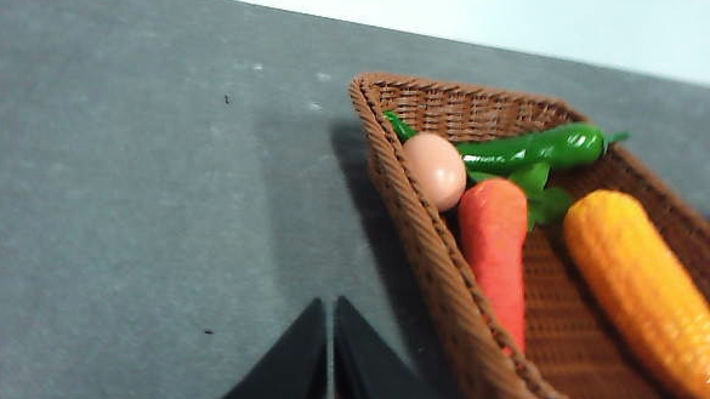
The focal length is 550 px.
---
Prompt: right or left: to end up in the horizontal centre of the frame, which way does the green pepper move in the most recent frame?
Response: left

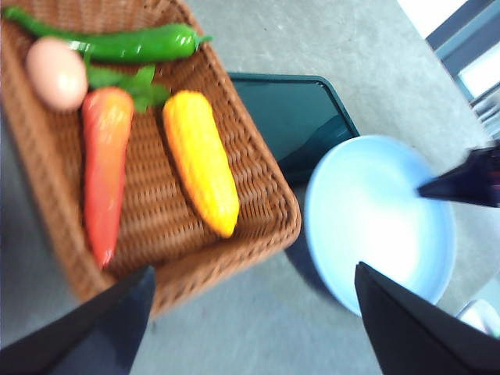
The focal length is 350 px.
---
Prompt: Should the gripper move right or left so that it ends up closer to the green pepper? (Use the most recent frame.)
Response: left

